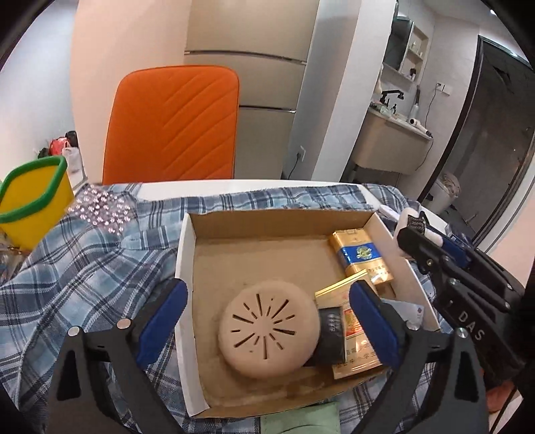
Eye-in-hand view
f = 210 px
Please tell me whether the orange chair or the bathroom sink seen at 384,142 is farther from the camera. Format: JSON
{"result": "bathroom sink"}
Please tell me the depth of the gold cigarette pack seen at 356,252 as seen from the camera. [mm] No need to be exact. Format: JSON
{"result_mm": 228}
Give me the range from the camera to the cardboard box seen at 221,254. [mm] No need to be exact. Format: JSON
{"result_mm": 214}
